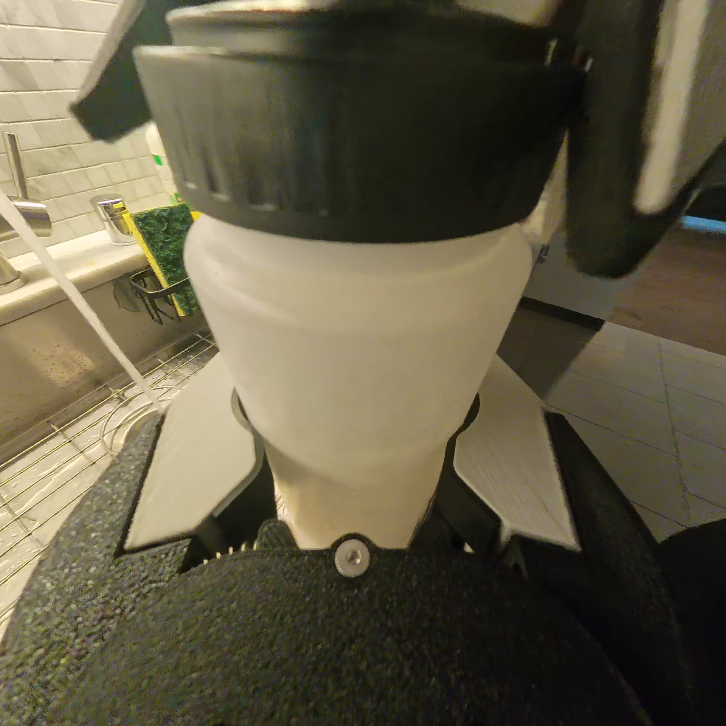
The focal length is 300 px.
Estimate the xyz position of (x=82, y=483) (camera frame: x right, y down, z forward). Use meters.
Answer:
(-0.345, 0.148, 0.374)

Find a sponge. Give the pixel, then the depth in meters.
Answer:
(165,251), 0.449 meters

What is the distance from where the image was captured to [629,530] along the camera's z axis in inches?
2.36

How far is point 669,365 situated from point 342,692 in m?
2.228

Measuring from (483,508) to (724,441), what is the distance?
1911 millimetres

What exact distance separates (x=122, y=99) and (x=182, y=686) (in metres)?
0.094

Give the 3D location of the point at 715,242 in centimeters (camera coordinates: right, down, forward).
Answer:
(321.3, -109.5, 277.8)

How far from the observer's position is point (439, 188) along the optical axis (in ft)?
0.118

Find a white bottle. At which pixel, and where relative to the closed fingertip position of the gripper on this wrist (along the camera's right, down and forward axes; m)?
[353,334], offset (-0.001, 0.010, -0.106)

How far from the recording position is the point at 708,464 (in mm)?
1178

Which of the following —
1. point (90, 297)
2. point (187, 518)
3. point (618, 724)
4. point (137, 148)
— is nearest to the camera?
point (618, 724)

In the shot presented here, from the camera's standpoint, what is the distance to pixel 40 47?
371 mm

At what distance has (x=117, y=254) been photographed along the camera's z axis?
435 mm

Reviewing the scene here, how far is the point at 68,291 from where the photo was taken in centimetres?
22.6

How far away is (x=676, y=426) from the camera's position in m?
1.307

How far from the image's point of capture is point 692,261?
2494mm

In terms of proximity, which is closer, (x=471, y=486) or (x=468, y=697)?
(x=468, y=697)

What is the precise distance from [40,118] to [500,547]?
0.657 m

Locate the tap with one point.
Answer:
(30,217)

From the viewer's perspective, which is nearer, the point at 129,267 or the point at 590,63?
the point at 590,63
